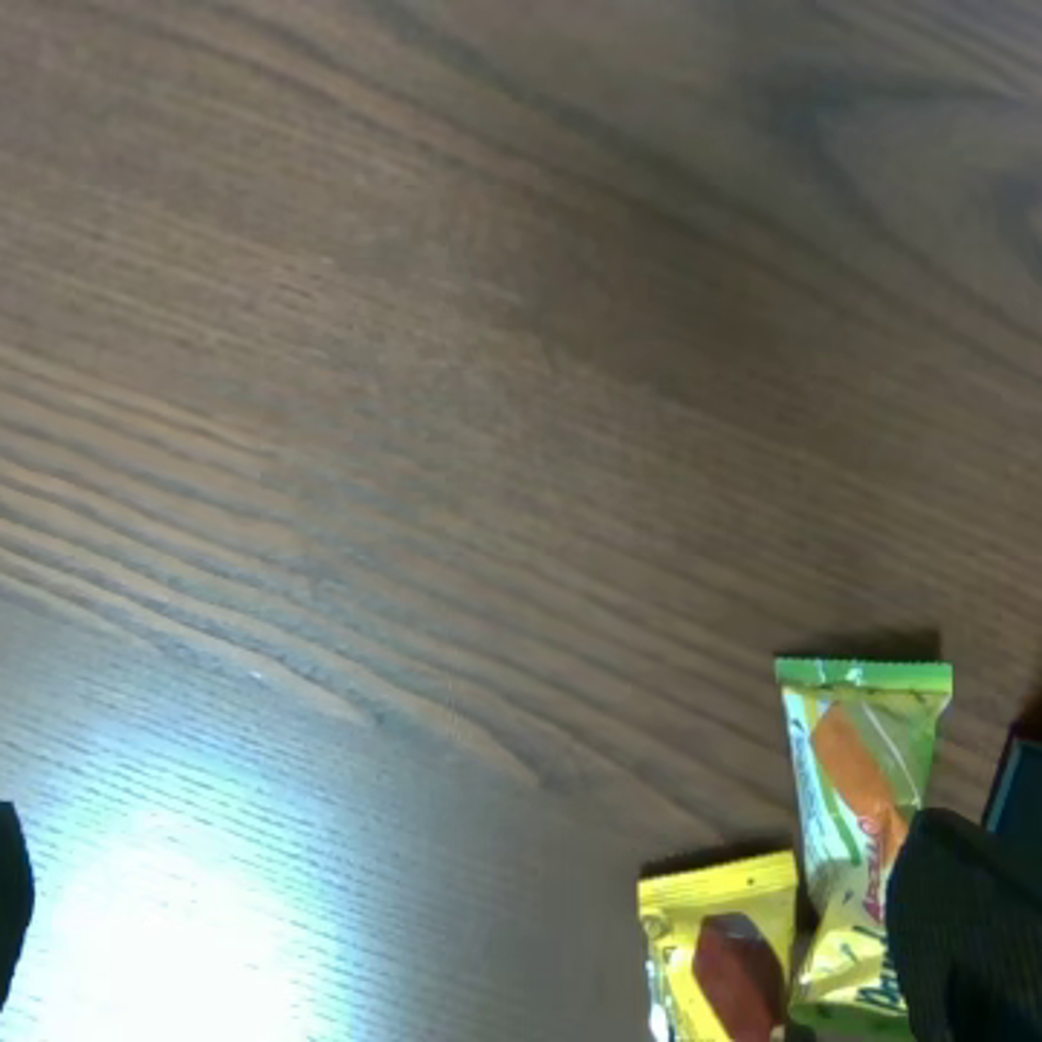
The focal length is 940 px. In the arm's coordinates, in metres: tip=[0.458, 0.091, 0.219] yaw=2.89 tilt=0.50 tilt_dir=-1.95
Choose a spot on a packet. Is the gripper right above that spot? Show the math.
Packet: at (713, 910)
Where the gripper would land: (399, 644)
Offset right in the image ~ 0.106 m
Offset up in the image ~ -0.087 m
Image right, in the arm's axes = (cos(yaw), sin(yaw)) = (cos(2.89), sin(2.89)) = (-0.969, 0.249)
Image up, in the arm's axes = (-sin(yaw), cos(yaw)) = (-0.249, -0.969)
Move = offset right * image right + offset up * image up = 0.106 * (-0.969, 0.249) + (-0.087) * (-0.249, -0.969) = (-0.081, 0.111) m
Target = tip + move = (0.458, 0.091) + (-0.081, 0.111) = (0.377, 0.202) m
Distance to move = sqrt((-0.081)**2 + 0.111**2) = 0.137 m
Lined up (within 0.02 m)? 0.137 >= 0.02, so no
